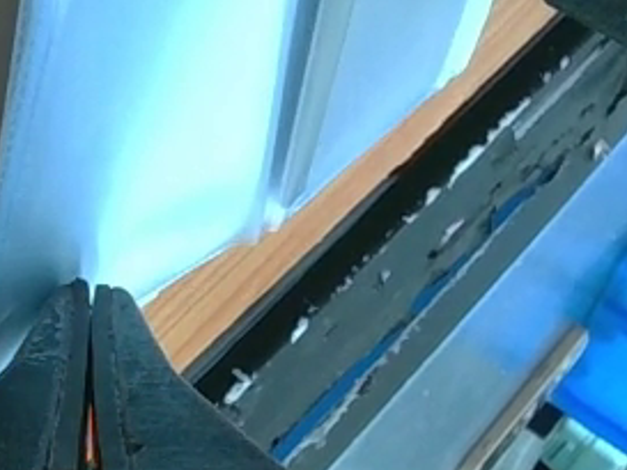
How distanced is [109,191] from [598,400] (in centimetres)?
77.2

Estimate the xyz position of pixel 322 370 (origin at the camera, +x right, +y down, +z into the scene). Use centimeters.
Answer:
(0.1, 3.9, 29.7)

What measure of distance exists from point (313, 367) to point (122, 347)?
7.16 inches

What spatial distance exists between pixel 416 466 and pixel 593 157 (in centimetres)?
21.1

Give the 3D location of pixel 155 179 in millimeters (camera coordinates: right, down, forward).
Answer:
(-23, -8, 139)

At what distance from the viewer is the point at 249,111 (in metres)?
0.151

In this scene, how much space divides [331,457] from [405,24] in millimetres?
210

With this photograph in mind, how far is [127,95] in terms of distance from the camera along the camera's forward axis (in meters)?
0.121

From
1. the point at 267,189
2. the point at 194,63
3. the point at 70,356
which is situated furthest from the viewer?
the point at 267,189

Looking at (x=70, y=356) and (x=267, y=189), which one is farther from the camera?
(x=267, y=189)

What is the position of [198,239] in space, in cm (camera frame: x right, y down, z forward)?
(-1.9, 0.1, 16.3)

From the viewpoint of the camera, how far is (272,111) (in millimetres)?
158

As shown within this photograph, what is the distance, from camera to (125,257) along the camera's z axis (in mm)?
146

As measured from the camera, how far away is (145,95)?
124mm

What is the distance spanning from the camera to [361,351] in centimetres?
32.0

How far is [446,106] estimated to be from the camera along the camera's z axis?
0.252m

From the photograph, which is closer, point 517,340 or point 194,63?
point 194,63

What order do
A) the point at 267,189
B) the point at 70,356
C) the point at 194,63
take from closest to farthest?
the point at 70,356 → the point at 194,63 → the point at 267,189

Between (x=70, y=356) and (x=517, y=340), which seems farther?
(x=517, y=340)

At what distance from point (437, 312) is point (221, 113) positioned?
22.7 centimetres

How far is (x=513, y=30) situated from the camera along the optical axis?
0.857ft

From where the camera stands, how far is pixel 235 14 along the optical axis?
13.2cm
